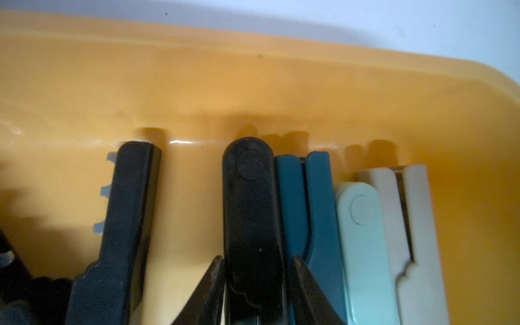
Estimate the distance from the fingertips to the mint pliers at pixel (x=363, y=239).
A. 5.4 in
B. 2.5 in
B
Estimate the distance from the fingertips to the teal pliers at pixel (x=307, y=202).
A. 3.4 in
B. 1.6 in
B
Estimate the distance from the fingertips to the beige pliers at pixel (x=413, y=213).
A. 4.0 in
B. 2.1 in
A
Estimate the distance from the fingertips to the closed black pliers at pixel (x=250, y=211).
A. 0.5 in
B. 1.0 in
B
